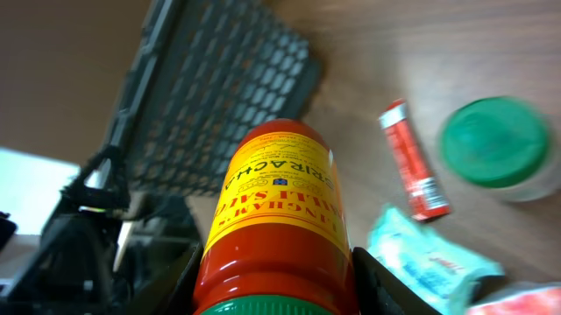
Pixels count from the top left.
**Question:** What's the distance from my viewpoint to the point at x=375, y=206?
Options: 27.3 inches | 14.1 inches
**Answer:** 14.1 inches

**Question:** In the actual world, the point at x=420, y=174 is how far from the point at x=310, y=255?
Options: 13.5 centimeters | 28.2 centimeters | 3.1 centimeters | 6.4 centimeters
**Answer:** 28.2 centimeters

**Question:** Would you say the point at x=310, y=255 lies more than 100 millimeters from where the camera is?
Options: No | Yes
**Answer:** No

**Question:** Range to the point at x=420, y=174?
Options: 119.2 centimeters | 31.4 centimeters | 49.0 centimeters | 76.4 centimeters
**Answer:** 31.4 centimeters

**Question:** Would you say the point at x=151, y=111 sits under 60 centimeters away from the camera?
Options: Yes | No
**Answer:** Yes

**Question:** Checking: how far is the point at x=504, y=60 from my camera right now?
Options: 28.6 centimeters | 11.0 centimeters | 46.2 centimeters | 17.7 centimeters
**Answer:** 28.6 centimeters

